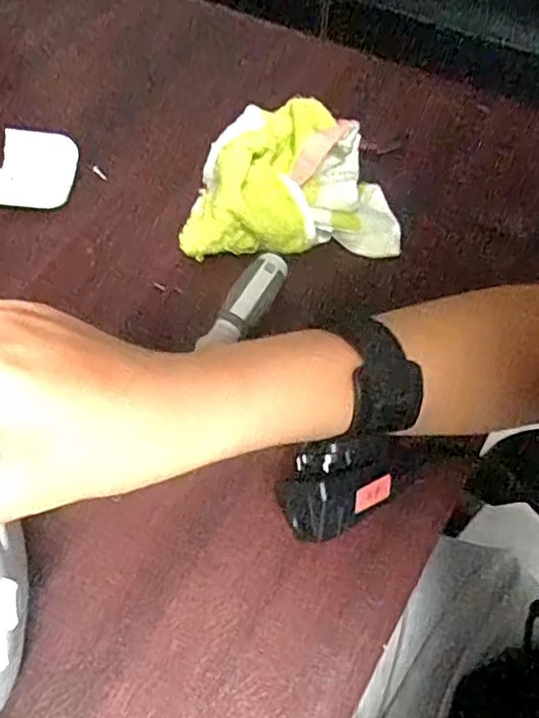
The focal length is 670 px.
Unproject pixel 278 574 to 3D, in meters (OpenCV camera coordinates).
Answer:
(0.005, 0.116, 0.360)

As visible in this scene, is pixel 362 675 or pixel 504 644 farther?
pixel 504 644

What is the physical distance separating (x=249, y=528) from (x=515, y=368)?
16.5cm

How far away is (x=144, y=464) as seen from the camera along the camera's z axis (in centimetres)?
24.6

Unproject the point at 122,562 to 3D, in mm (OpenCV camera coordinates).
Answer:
(-81, 112, 363)

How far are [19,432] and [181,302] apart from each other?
17.38 inches

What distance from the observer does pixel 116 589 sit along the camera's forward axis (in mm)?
354

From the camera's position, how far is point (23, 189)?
0.52 m

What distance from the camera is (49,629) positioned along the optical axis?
0.34 meters

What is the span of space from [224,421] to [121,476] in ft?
0.15

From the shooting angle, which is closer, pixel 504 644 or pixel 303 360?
pixel 303 360

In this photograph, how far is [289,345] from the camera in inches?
11.45

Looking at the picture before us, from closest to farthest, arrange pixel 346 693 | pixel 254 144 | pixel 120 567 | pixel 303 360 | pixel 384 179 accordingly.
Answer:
1. pixel 303 360
2. pixel 346 693
3. pixel 120 567
4. pixel 254 144
5. pixel 384 179

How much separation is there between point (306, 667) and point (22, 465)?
0.623 feet

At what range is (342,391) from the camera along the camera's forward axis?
0.930 feet

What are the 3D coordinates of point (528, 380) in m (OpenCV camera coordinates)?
(0.131, 0.011, 0.346)

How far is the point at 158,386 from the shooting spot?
0.846 ft

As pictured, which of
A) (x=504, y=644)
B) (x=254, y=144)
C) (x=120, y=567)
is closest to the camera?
(x=120, y=567)

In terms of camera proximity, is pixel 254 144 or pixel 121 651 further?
pixel 254 144

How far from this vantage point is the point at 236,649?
1.106 ft

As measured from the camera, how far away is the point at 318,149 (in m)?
0.46

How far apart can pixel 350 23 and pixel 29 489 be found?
0.33 metres

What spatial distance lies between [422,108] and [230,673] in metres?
0.38
